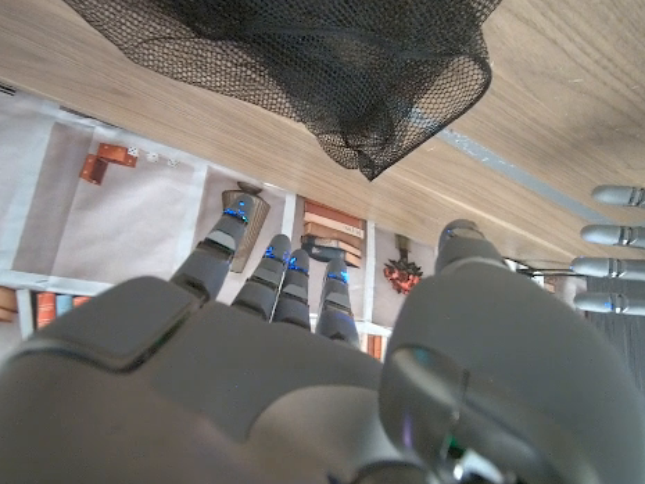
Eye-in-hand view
estimated 3D distance, the point at (415, 38) to the point at (228, 158) (inches): 12
distance camera to the point at (384, 291) (inches): 23
the point at (414, 103) range from camera (inches): 10
shallower of the point at (583, 50) and the point at (228, 158): point at (583, 50)
nearer the camera, the point at (415, 38) or the point at (411, 199): point at (415, 38)
distance from camera to the point at (407, 17) (inches): 8
